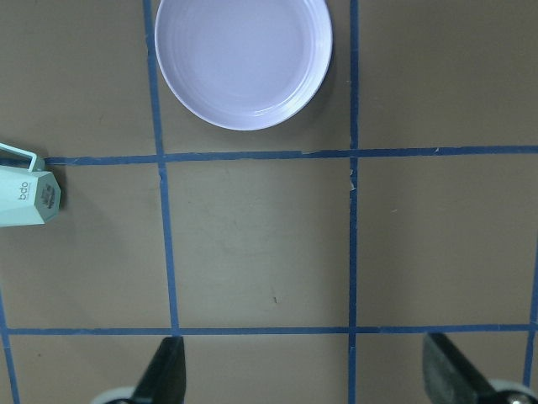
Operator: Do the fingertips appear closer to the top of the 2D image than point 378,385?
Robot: Yes.
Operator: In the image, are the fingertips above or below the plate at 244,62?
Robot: In the image, the fingertips are below the plate at 244,62.
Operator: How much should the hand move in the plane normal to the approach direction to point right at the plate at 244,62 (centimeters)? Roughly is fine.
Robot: It's 5 cm to the left and 19 cm up.
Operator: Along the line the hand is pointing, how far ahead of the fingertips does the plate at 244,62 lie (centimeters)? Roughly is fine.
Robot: 33 cm in the pointing direction.
